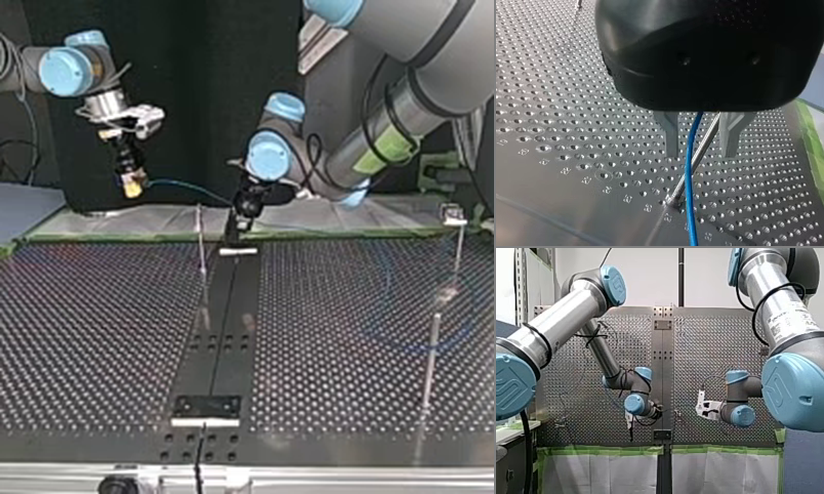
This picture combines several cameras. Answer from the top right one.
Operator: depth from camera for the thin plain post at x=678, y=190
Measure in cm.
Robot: Around 29 cm.
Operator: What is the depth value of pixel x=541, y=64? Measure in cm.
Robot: Around 43 cm.
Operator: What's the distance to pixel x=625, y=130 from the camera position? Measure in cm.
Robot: Around 37 cm.
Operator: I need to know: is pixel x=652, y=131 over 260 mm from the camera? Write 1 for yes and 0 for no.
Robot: 1
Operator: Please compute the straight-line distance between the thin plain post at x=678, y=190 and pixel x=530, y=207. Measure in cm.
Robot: Around 13 cm.
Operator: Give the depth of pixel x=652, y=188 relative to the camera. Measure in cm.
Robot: Around 30 cm.
